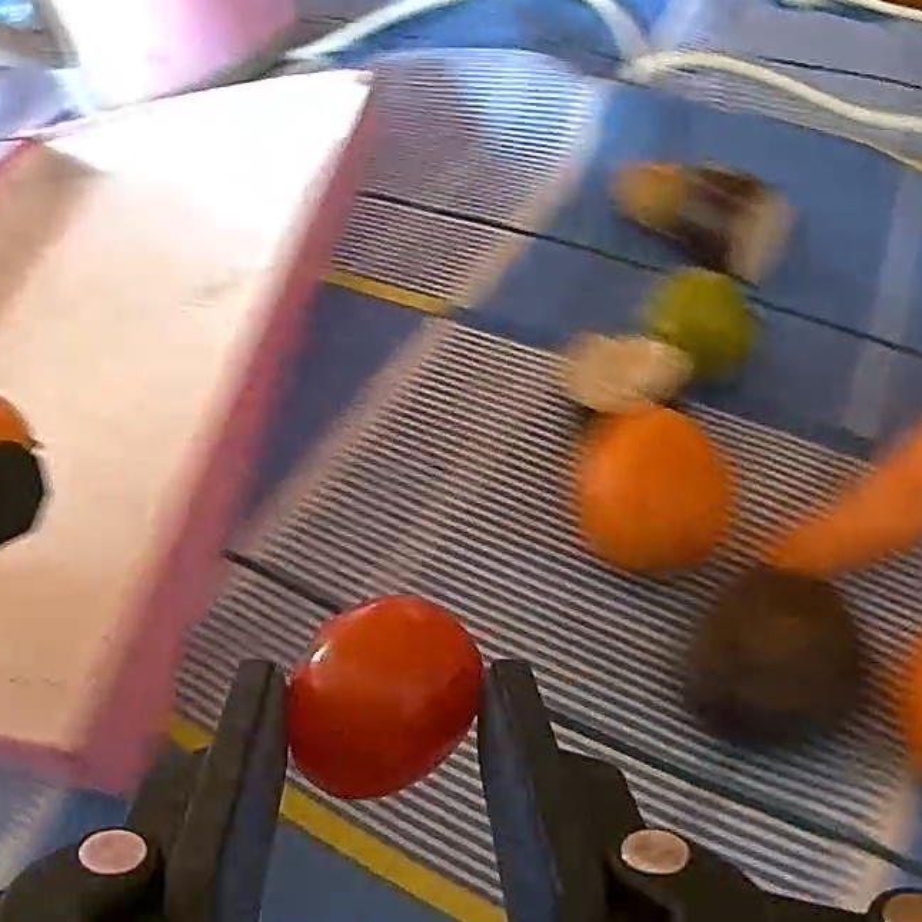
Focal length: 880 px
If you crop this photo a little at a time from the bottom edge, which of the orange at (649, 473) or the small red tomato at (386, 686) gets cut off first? The small red tomato
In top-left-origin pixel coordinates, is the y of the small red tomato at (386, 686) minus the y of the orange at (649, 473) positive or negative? Positive
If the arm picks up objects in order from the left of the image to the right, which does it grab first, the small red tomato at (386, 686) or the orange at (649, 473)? The small red tomato
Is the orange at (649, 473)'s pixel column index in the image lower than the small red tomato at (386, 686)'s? No
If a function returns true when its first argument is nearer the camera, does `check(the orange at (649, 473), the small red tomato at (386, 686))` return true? No
